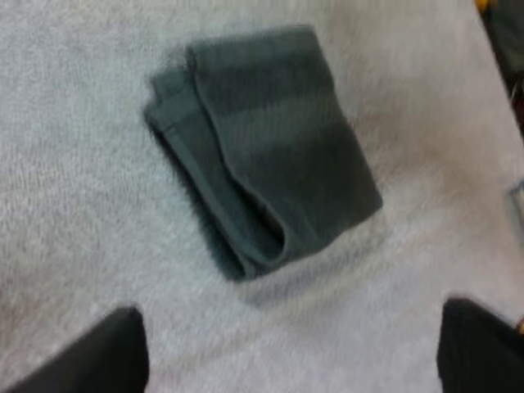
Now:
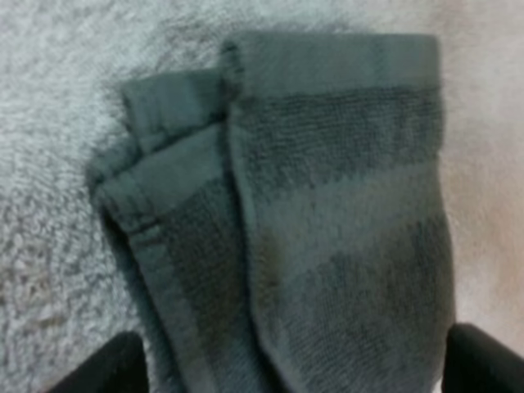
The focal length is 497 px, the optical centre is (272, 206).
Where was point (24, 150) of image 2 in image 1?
[118, 106]
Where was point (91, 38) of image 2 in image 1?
[136, 60]
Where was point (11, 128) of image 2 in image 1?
[111, 98]
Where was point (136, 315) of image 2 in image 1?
[180, 177]
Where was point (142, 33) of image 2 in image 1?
[156, 55]
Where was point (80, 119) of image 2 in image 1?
[137, 92]
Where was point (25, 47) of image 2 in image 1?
[111, 67]
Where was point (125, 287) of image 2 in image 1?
[171, 163]
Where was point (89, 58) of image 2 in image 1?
[136, 68]
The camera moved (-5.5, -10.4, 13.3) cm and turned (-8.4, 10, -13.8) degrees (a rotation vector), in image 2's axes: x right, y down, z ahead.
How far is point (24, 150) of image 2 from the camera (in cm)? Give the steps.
Match in image 1: (118, 106)
Lens distortion: small
With the camera's turn undone = (118, 106) rotated by (8.4, -10, 13.8) degrees = (49, -32)
Shift in y = -32 - 150 = -182 px
Pixels from centre = -32 - 206 = -238 px
Depth = (focal length · move down - pixels from centre · move ahead) / shift = (497 · (-10.4) - (-238) · 13.3) / (-182) = (-5168.8 - (-3165.4)) / (-182) = -2003.4 / (-182) = 11.0 cm
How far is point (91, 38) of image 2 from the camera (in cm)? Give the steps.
Match in image 1: (136, 60)
Lens distortion: small
With the camera's turn undone = (136, 60) rotated by (8.4, -10, 13.8) degrees = (80, -79)
Shift in y = -79 - 38 = -117 px
Pixels from centre = -79 - 206 = -285 px
Depth = (focal length · move down - pixels from centre · move ahead) / shift = (497 · (-10.4) - (-285) · 13.3) / (-117) = (-5168.8 - (-3790.5)) / (-117) = -1378.3 / (-117) = 11.8 cm
